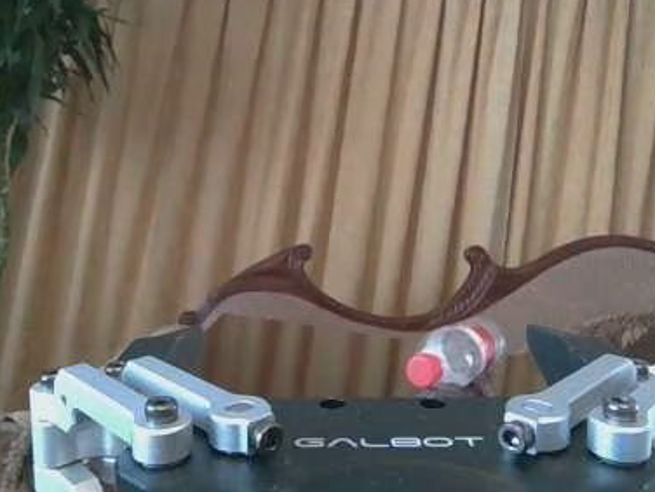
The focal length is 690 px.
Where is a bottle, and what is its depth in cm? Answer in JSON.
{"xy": [457, 355], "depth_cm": 71.9}
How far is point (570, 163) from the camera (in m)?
2.826
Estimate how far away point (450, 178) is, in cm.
271.7
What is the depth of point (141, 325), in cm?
258.1
